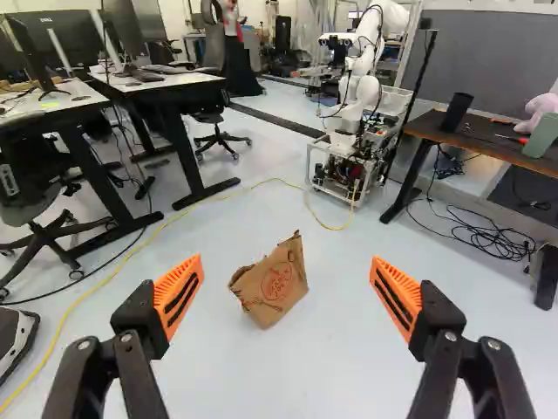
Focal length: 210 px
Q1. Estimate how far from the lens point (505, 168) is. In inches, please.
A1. Around 51.2in.

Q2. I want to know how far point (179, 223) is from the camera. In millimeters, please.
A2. I'd say 1447mm.

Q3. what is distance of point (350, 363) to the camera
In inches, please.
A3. Its depth is about 33.1in.

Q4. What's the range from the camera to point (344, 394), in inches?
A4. That's 30.2in.

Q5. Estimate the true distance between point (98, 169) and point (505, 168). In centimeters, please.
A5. Close to 236.3cm.

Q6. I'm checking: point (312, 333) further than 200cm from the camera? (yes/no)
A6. no

